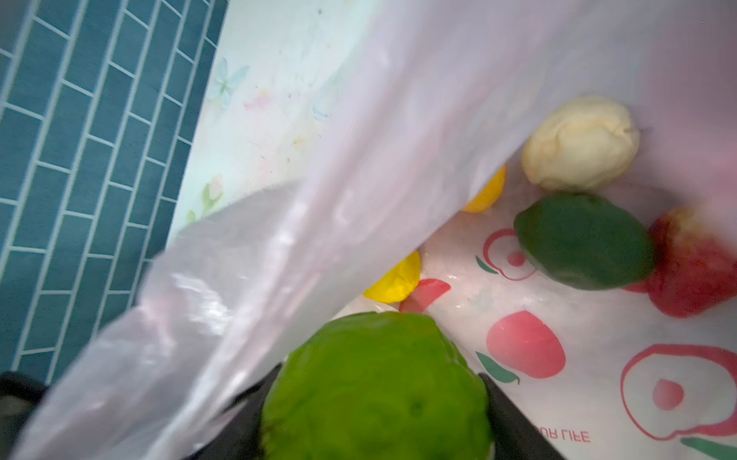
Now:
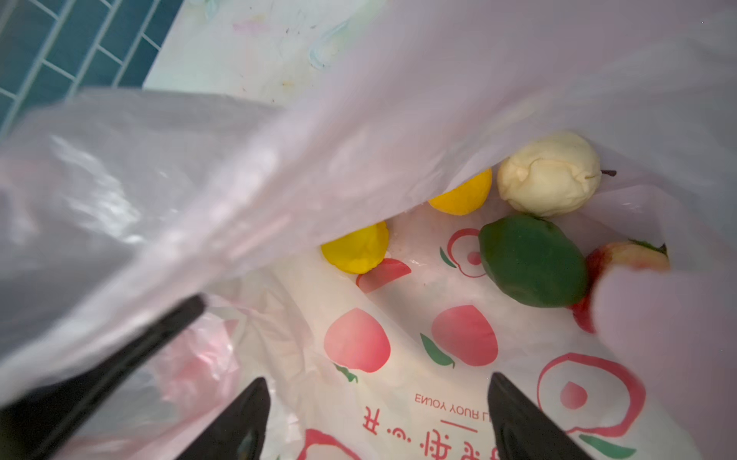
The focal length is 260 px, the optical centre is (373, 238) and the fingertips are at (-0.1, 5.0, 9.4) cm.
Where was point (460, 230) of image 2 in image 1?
[492, 233]
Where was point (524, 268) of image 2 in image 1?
[572, 250]
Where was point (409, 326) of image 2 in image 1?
[462, 347]
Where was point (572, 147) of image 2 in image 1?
[598, 104]
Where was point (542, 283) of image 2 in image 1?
[598, 263]
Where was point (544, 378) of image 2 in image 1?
[628, 379]
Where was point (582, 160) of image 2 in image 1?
[614, 113]
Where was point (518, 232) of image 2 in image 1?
[556, 214]
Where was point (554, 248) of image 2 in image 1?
[603, 222]
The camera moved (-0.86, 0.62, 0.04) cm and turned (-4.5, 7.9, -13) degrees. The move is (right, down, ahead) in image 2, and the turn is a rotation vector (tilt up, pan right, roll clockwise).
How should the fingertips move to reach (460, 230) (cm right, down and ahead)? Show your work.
Match in image 1: (492, 233)
Lens distortion: small
Corrected for the turn = (492, 233) rotated by (4.5, -7.9, 13) degrees = (452, 235)
Shift in x = 452 − 460 = -8 px, too small to triangulate
Depth by eye ≈ 27.1 cm
Right of the camera = (x − centre x) × depth ÷ focal length = (460 − 373) × 27.1 ÷ 260 = 9.1 cm
Down from the camera = (y − centre y) × depth ÷ focal length = (230 − 238) × 27.1 ÷ 260 = -0.8 cm
Offset = (right, down, depth) − fingertips = (9.1, -0.8, 27.1) − (-0.1, 5.0, 9.4) = (9.2, -5.8, 17.7) cm
Would closing now pinch that exact spot? no
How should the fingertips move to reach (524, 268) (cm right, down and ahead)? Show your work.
Match in image 1: (572, 250)
Lens distortion: small
Corrected for the turn = (572, 250) rotated by (4.5, -7.9, 13) degrees = (515, 266)
Shift in x = 515 − 524 = -9 px, too small to triangulate
Depth by eye ≈ 20.3 cm
Right of the camera ≈ 11.8 cm
Down from the camera ≈ 2.1 cm
Offset = (right, down, depth) − fingertips = (11.8, 2.1, 20.3) − (-0.1, 5.0, 9.4) = (11.9, -2.9, 10.9) cm
Would closing now pinch that exact spot? no
